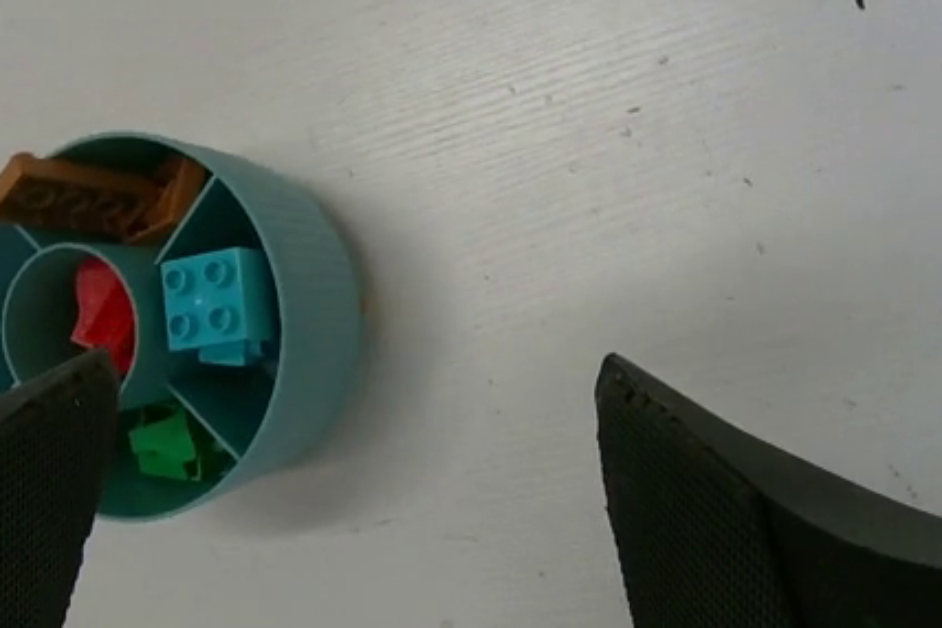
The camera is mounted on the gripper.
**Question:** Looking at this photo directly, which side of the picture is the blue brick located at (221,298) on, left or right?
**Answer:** left

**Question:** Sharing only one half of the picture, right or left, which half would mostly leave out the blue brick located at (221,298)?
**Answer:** right

